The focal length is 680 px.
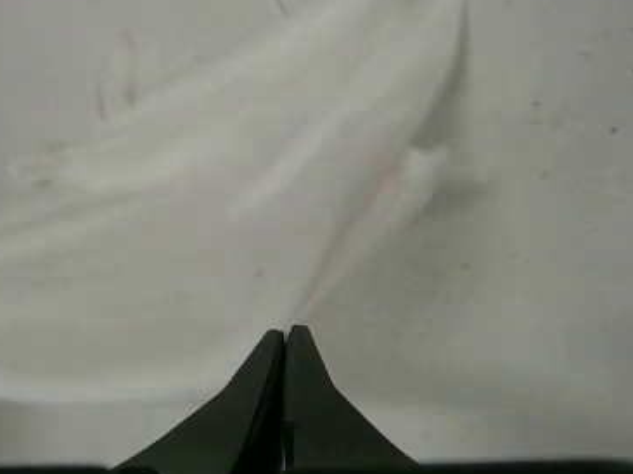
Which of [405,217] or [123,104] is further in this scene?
[123,104]

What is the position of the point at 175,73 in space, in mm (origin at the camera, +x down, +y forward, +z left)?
(-84, 354, 73)

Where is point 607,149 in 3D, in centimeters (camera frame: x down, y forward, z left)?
(-2.6, 20.2, -8.6)

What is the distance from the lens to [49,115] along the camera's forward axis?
46.4 cm

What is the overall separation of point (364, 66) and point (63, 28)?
273mm

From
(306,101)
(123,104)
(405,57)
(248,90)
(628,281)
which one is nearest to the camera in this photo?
(628,281)

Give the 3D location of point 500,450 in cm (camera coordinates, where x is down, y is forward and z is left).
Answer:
(7.1, 22.5, -6.1)

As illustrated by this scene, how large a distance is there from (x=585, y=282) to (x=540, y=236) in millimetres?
20

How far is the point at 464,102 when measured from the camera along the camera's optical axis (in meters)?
0.24

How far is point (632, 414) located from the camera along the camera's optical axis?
19.6cm

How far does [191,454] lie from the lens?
8.1cm

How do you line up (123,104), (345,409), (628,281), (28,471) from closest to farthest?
(28,471) < (345,409) < (628,281) < (123,104)

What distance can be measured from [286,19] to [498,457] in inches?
7.71

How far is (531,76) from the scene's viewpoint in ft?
0.72

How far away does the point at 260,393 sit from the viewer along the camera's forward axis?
10.5cm

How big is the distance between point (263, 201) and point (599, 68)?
14.1 cm

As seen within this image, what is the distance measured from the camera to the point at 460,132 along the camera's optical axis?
0.24 m

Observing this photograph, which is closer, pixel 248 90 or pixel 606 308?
pixel 606 308

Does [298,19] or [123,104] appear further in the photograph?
[123,104]

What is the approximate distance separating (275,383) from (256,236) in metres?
0.18

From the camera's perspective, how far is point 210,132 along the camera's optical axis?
0.32m

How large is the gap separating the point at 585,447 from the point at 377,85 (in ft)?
0.47

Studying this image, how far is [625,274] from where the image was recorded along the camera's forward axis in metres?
0.20
